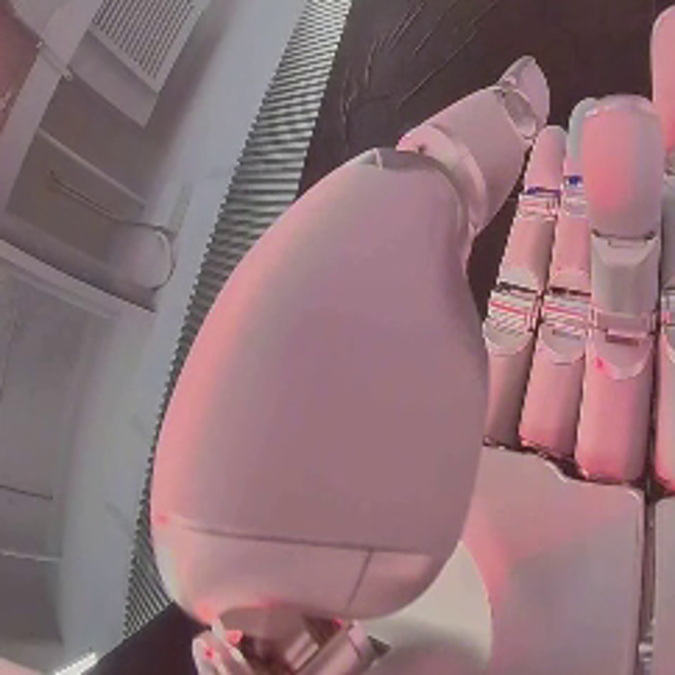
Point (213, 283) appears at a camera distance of 153.1 centimeters.
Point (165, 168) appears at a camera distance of 172.0 centimeters.
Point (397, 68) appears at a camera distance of 97.6 centimeters.
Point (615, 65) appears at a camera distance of 56.7 centimeters.
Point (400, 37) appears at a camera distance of 99.3 centimeters.
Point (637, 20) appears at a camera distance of 53.1 centimeters.
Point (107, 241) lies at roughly 165.3 centimeters from the camera.
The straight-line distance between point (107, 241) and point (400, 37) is 148.6 centimeters.
